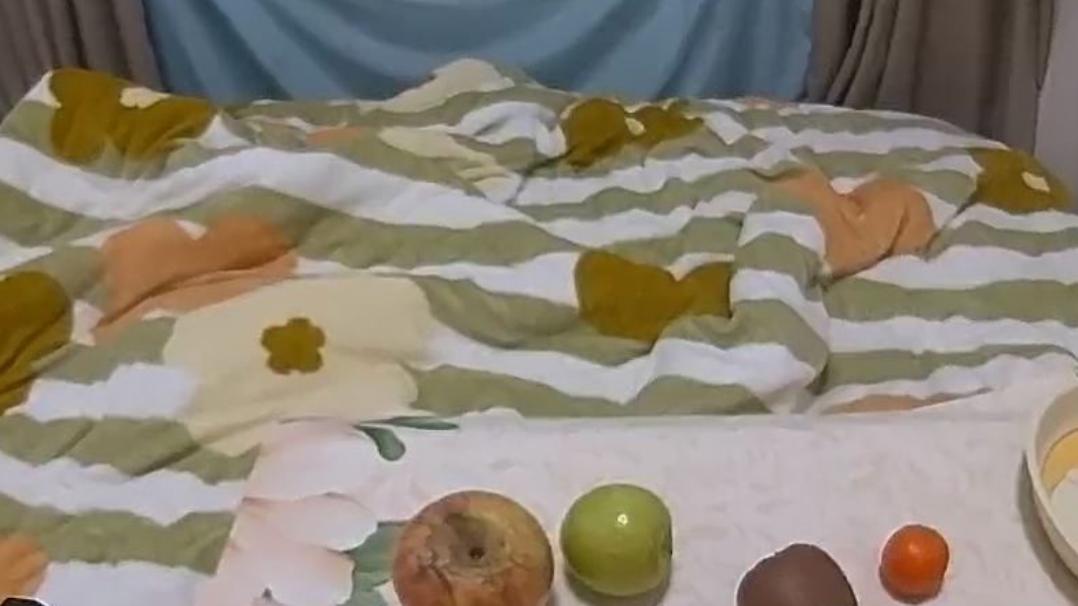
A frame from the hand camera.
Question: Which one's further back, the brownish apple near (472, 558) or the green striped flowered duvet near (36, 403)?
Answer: The green striped flowered duvet

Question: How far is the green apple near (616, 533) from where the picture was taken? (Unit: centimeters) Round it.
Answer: About 38 cm

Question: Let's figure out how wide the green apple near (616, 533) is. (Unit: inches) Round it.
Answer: About 2 in

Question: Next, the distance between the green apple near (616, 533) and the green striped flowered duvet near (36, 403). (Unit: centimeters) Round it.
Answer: About 74 cm

